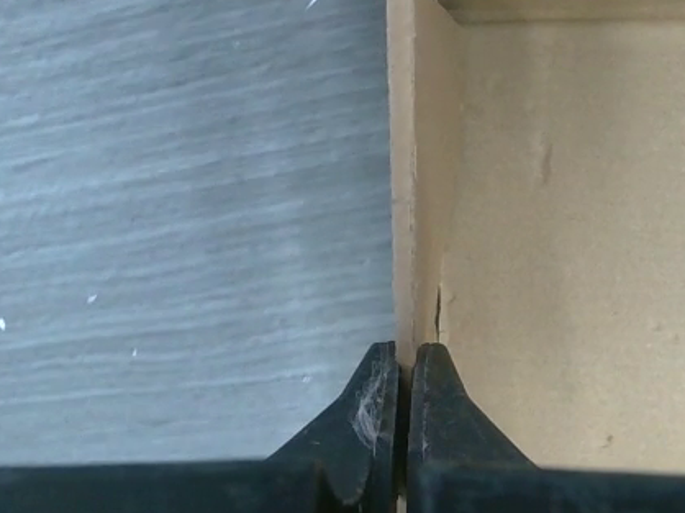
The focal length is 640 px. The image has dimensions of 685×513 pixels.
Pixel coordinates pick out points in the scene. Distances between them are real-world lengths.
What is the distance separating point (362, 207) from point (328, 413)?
0.305 ft

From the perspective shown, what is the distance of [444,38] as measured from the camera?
0.151 meters

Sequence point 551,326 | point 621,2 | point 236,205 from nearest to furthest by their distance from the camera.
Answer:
point 621,2 < point 551,326 < point 236,205

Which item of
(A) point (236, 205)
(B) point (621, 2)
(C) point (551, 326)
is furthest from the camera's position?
(A) point (236, 205)

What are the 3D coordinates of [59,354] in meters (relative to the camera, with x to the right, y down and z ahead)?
(-0.094, 0.033, 0.222)

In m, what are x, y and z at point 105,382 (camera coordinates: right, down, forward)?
(-0.078, 0.042, 0.220)

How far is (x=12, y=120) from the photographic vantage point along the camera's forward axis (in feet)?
0.688

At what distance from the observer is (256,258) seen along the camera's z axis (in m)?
0.197

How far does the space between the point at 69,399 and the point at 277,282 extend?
0.088 meters

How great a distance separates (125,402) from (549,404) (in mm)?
138

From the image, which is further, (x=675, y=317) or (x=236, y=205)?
(x=236, y=205)

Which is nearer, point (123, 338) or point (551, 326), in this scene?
point (551, 326)

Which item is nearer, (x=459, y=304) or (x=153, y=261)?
(x=459, y=304)

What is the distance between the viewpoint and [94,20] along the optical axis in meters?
0.196

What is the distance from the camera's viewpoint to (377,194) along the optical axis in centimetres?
18.4

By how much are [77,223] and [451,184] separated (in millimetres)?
120

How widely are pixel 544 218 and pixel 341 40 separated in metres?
0.074

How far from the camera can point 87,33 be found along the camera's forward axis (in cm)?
19.7

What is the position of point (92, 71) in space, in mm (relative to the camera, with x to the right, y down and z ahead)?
(-74, -55, 199)

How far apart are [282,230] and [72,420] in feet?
0.340

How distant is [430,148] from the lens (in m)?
0.143

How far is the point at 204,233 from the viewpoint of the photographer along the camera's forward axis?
0.200 meters

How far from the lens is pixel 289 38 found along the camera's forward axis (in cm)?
18.2
